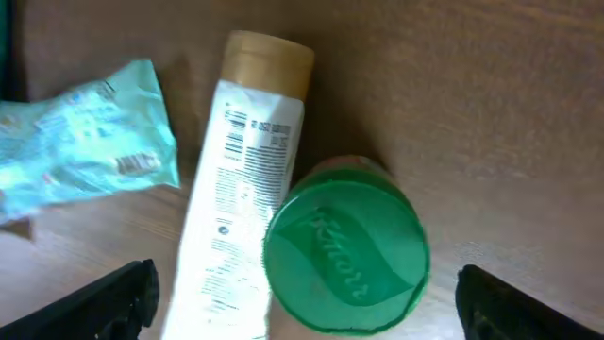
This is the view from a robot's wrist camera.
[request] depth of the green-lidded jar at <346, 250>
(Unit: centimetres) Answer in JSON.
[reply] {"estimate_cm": 11.9}
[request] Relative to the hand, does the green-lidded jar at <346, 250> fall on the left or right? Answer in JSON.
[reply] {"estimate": "right"}
